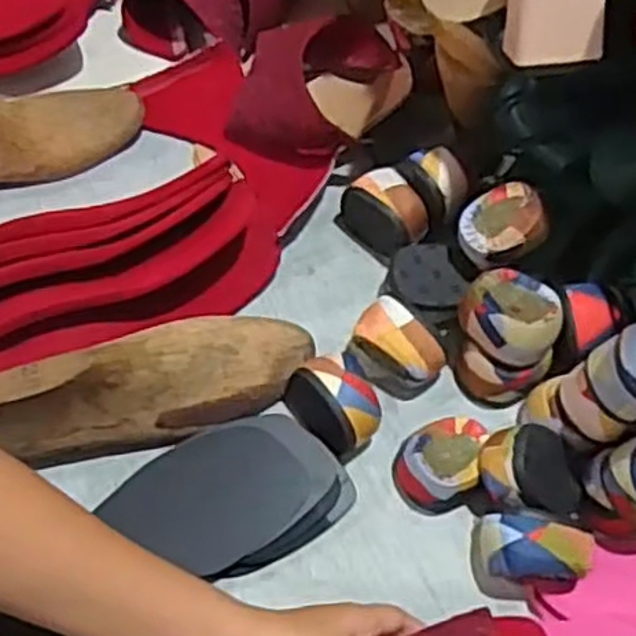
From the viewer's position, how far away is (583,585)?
55.5 centimetres

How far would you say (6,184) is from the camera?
0.68m

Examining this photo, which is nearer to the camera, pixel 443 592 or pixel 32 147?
pixel 443 592

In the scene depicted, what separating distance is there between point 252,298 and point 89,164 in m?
0.18

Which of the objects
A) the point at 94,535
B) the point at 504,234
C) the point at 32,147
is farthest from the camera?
the point at 32,147

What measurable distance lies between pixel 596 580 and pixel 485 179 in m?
0.27

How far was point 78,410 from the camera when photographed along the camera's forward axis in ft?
1.76

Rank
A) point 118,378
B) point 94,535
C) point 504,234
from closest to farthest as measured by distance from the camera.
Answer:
point 94,535 → point 118,378 → point 504,234

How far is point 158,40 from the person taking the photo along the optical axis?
0.75 metres

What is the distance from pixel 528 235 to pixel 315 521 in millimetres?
231

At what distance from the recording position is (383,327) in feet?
1.94

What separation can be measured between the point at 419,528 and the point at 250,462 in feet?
0.38

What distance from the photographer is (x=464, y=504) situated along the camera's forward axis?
58.1cm

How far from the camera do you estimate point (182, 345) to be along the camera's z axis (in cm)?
56.7

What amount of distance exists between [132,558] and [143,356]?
149 millimetres

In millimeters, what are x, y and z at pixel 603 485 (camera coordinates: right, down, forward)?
(172, 103, 562)

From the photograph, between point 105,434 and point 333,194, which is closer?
point 105,434

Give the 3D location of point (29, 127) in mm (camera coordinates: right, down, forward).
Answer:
(-221, -146, 660)

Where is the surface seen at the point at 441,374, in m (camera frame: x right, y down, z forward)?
(0.084, 0.039, 0.628)

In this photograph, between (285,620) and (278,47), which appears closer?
(285,620)

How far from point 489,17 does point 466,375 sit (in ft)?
0.75

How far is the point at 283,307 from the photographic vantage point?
656mm

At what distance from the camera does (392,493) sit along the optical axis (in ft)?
1.93
